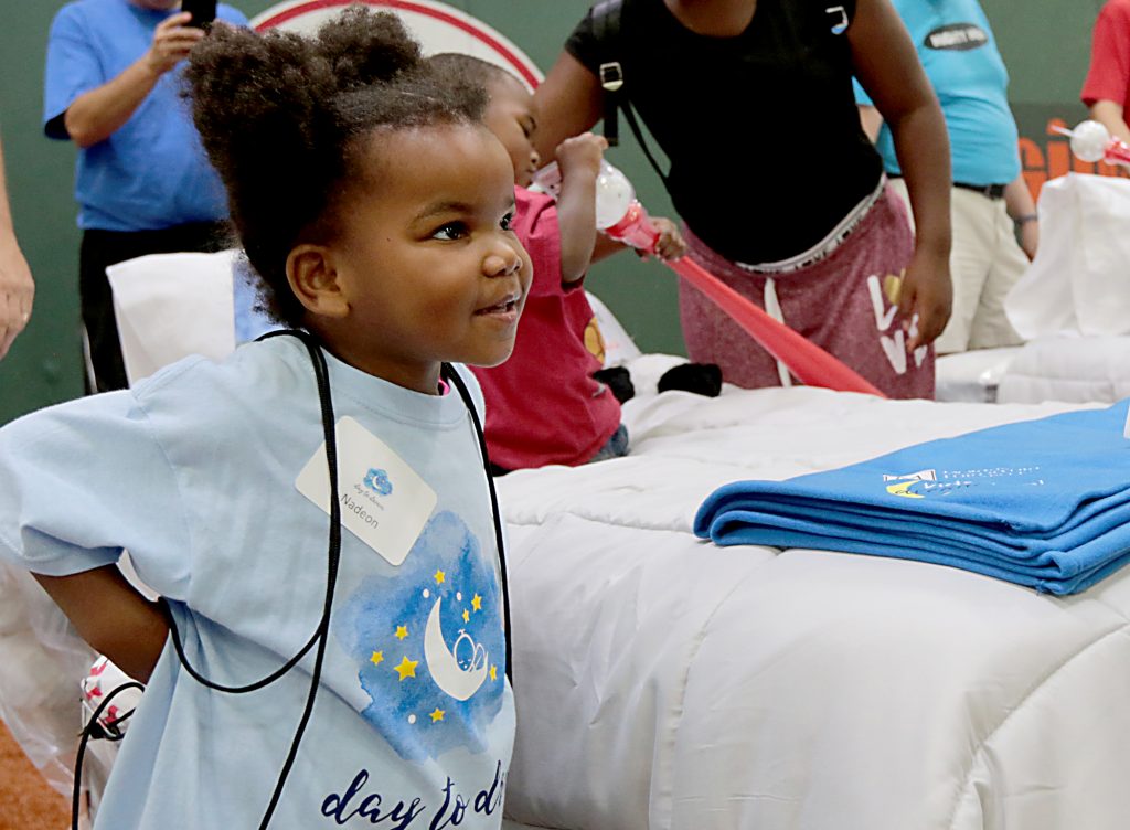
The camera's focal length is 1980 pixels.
camera-to-toddler in red shirt distance:
2.37 m
the khaki pants camera distance:
3.95 m
larger camera distance the spot at (319, 144) or the spot at (172, 220):
the spot at (172, 220)
the spot at (287, 552) distance from viewpoint:
1.62 m
